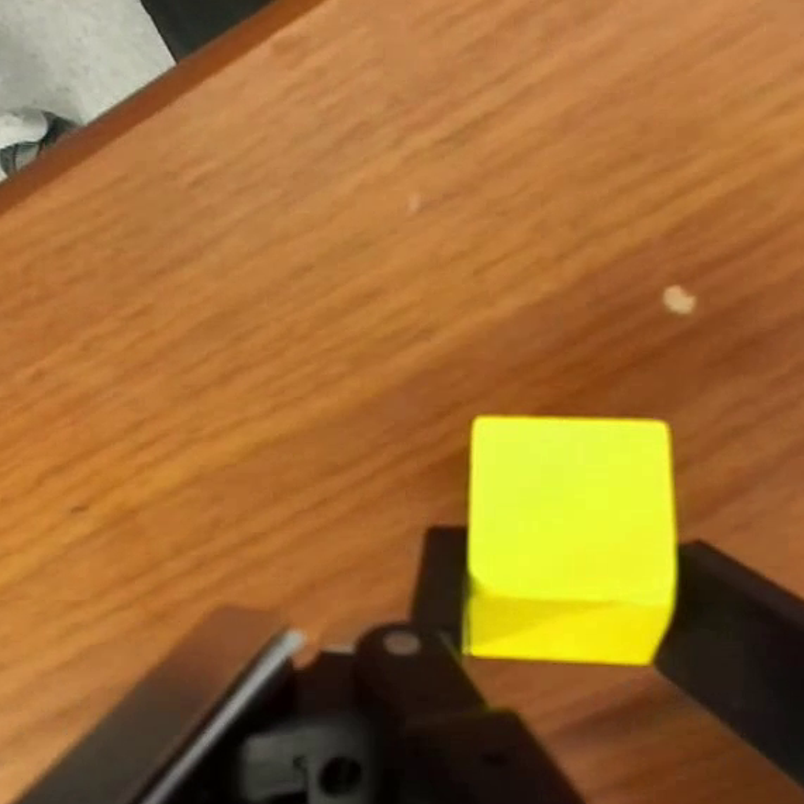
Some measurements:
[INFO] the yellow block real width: 2.9 cm
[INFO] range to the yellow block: 14.9 cm
